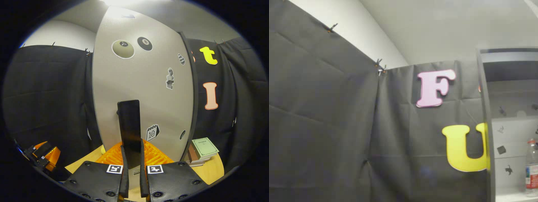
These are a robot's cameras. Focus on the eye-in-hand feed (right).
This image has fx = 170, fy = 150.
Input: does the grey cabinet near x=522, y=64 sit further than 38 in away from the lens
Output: no
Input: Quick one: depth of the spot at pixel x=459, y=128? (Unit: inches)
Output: approximately 36.1 in
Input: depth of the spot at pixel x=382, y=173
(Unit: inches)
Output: approximately 37.7 in
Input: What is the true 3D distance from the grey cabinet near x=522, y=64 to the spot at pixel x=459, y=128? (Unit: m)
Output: approximately 0.553 m
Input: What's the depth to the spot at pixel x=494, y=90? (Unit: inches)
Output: approximately 31.1 in
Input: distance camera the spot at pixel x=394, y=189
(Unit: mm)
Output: approximately 890 mm
